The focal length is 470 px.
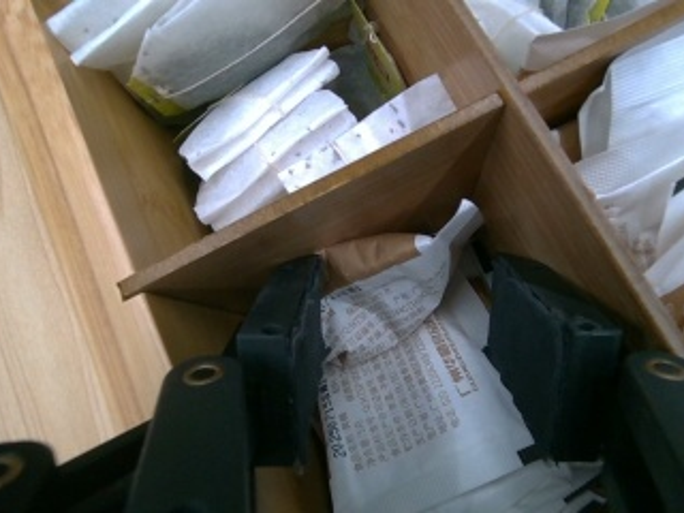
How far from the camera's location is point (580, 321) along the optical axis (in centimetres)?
6.2

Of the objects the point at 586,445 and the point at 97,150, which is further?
the point at 97,150

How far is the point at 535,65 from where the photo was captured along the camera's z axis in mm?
79

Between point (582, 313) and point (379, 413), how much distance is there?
0.161 feet

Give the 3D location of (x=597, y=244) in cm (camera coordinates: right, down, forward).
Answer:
(3.9, -0.2, 6.9)

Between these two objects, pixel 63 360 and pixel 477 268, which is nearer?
pixel 477 268

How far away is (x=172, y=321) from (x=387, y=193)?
4.5 cm

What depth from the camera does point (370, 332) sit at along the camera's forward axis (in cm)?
9.9

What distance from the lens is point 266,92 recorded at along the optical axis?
105mm

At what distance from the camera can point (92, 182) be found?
0.083m

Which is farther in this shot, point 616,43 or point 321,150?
point 321,150

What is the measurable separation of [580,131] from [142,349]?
0.085m

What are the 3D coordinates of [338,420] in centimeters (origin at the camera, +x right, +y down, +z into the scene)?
(-0.1, 3.5, 10.0)

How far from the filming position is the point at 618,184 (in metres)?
0.080

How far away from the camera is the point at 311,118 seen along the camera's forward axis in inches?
3.96

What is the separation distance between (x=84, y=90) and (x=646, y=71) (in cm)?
10.5

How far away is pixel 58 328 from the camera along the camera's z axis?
0.530 feet

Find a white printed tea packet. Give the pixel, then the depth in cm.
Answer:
[409,385], 9.8 cm
